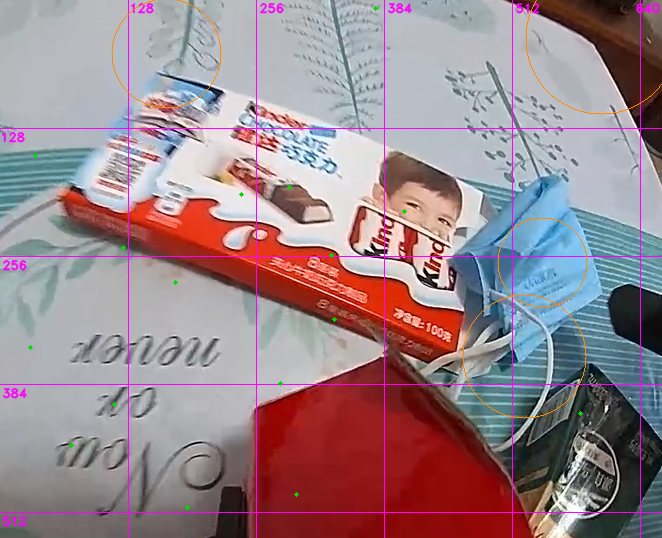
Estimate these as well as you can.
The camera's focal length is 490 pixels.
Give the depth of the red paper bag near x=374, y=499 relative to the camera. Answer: around 3.4 inches
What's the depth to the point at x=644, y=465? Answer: around 5.9 inches
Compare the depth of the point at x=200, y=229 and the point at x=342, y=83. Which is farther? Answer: the point at x=342, y=83
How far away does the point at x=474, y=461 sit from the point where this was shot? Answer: around 3.5 inches
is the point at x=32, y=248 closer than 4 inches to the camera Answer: no
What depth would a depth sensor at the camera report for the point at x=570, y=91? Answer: around 12.0 inches
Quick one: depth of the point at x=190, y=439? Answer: around 6.0 inches
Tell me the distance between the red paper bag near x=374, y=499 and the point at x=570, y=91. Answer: around 12.8 inches
